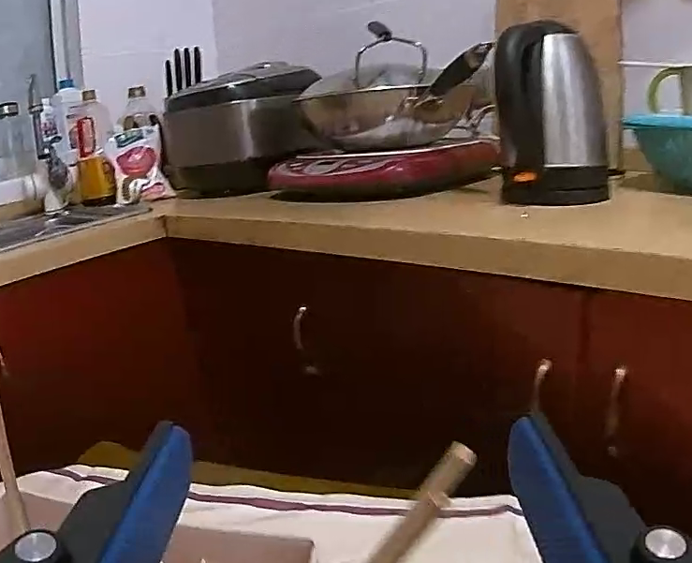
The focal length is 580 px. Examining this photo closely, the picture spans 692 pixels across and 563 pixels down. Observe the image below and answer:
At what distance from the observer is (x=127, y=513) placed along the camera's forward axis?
0.085 m

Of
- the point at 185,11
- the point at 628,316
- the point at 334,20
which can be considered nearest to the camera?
the point at 628,316

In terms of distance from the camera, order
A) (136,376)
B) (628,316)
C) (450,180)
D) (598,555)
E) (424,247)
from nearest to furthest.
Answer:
1. (598,555)
2. (628,316)
3. (424,247)
4. (450,180)
5. (136,376)

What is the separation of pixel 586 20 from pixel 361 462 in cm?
84.1

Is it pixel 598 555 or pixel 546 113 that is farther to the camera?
pixel 546 113

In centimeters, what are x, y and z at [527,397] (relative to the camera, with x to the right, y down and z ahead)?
(19.0, 12.2, 57.4)

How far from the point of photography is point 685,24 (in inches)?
31.47

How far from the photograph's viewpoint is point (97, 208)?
3.781 ft

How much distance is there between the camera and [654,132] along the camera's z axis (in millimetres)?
681

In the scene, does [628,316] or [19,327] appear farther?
[19,327]

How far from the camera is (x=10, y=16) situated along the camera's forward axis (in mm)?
1295

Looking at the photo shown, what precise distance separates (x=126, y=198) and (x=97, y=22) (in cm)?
60.4

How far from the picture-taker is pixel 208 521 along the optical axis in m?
0.477

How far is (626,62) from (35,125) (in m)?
1.300

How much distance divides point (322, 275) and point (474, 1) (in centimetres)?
71.6

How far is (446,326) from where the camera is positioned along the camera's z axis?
623 mm

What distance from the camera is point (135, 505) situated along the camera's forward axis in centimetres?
8.8

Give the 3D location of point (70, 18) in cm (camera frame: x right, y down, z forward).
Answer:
(-75.5, -72.2, 132.8)

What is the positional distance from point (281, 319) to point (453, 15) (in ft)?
2.456

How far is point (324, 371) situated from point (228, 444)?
37.3 cm

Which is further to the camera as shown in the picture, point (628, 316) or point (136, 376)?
point (136, 376)

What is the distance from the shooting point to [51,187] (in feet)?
3.956

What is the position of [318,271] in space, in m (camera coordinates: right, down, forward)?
(-0.035, -0.013, 0.742)
